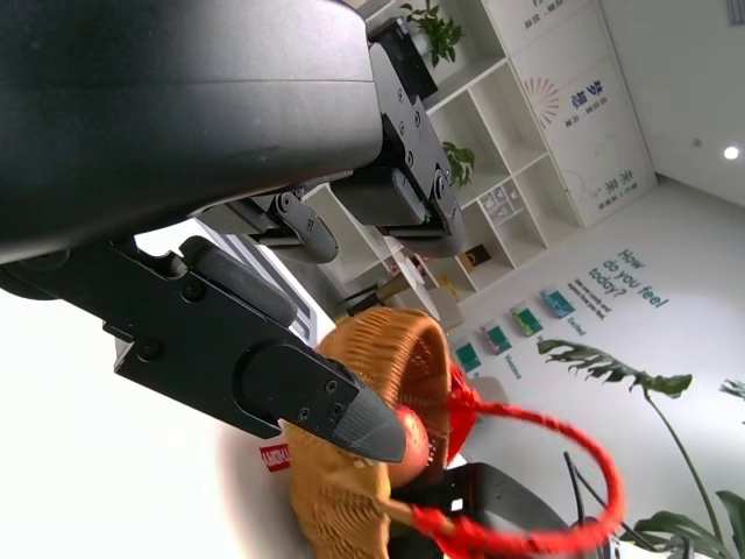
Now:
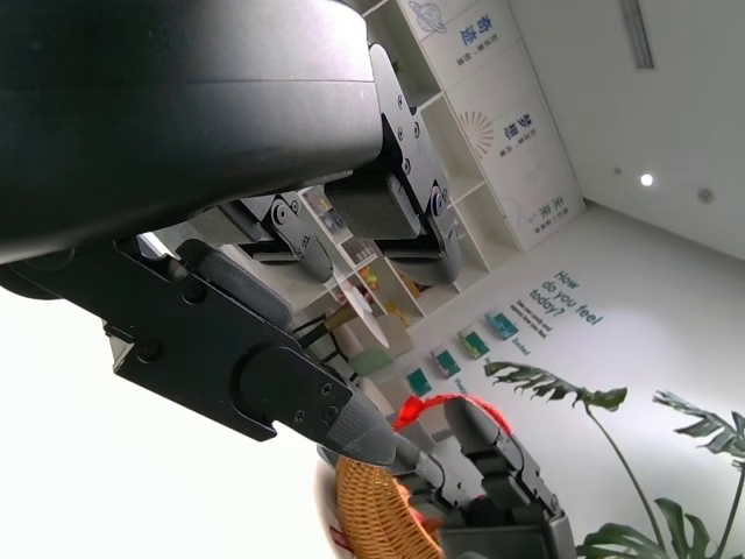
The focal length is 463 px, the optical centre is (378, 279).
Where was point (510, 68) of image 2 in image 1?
[582, 30]
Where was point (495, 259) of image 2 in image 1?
[554, 235]
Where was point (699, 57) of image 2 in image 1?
out of view
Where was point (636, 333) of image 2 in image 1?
[705, 319]
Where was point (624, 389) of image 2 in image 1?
[688, 376]
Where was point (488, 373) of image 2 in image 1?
[541, 350]
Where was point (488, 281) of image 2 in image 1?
[545, 257]
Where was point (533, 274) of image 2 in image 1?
[594, 252]
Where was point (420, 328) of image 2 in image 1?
[472, 303]
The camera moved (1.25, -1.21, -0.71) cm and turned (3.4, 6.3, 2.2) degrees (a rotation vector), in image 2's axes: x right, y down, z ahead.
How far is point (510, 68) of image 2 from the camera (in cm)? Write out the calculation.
In image 1: (582, 30)
Lens distortion: small
Without the rotation = (582, 30) rotated by (-3.4, -6.3, -2.2) degrees = (511, 67)
Parallax in x = 511 − 510 = 1 px, too small to triangulate
Depth by eye ≈ 356.5 cm
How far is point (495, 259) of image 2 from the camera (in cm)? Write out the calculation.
In image 1: (554, 235)
Lens distortion: small
Without the rotation = (554, 235) rotated by (-3.4, -6.3, -2.2) degrees = (496, 258)
Parallax in x = 496 − 495 = 1 px, too small to triangulate
Depth by eye ≈ 432.8 cm
